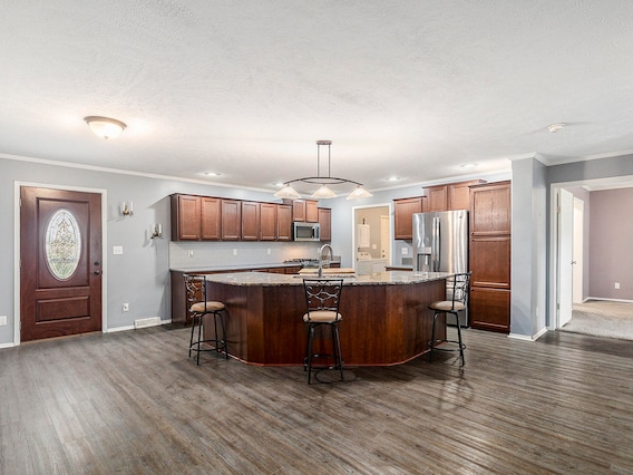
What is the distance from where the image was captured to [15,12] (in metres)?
1.85

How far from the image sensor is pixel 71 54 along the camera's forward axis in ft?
7.43

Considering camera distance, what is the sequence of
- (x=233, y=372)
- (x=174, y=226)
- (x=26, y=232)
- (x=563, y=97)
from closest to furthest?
(x=563, y=97)
(x=233, y=372)
(x=26, y=232)
(x=174, y=226)

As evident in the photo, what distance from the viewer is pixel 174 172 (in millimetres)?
5883

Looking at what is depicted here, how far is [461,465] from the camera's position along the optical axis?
83.4 inches

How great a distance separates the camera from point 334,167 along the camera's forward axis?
561cm

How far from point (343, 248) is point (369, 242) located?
783 millimetres

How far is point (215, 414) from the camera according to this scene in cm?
279

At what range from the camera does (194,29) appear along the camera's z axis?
201cm

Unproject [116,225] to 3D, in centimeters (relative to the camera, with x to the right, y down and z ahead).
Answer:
(-304, -18, 560)

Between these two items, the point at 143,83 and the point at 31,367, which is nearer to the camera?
the point at 143,83

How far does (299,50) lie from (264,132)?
165 centimetres

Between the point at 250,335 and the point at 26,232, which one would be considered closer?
the point at 250,335

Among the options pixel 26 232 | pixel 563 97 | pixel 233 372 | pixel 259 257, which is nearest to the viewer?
pixel 563 97

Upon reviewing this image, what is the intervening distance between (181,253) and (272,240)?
6.00ft

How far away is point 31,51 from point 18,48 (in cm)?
6

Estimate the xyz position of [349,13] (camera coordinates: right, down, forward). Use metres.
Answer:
(0.17, -1.14, 1.88)

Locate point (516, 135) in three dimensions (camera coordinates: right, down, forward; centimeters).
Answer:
(217, -111, 400)

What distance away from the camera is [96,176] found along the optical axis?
543 cm

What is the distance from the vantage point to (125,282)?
5672mm

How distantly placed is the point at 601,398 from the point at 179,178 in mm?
6194

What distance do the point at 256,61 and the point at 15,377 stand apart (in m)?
3.77
